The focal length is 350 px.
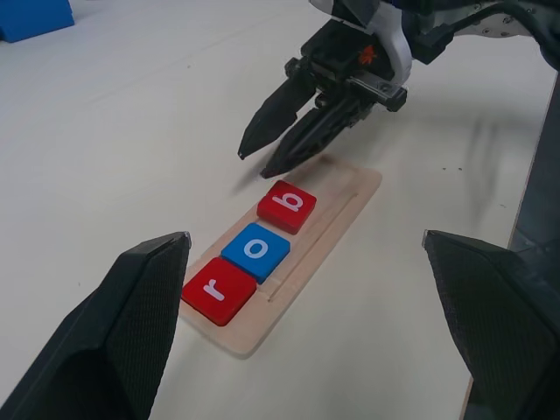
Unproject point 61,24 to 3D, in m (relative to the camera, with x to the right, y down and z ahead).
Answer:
(-0.321, -0.279, 0.501)

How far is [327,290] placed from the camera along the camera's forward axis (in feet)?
0.64

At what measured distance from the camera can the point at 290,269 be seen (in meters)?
0.20

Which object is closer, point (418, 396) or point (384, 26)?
point (418, 396)

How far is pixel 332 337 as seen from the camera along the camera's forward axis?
0.580ft

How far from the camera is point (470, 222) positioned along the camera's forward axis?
0.761ft

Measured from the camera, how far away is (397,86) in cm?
20.5

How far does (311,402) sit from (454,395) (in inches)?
2.62

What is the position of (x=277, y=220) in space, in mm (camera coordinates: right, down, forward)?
(-1, 5, 222)

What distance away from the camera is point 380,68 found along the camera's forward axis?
0.696 ft

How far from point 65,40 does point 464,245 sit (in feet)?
1.88

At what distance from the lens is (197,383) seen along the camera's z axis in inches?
6.34

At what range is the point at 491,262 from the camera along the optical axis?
74 mm

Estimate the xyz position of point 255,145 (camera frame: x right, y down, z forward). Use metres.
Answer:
(-0.016, -0.046, 0.237)

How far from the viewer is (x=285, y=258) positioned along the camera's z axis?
205mm

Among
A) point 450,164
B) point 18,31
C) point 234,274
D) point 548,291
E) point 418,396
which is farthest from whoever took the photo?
point 18,31

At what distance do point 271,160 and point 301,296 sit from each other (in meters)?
0.09

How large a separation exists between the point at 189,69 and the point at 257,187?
0.22 meters

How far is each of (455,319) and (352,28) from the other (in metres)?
0.18

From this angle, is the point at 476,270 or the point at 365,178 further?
the point at 365,178

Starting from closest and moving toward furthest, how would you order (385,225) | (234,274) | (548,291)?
(548,291), (234,274), (385,225)

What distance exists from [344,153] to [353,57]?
0.09 m
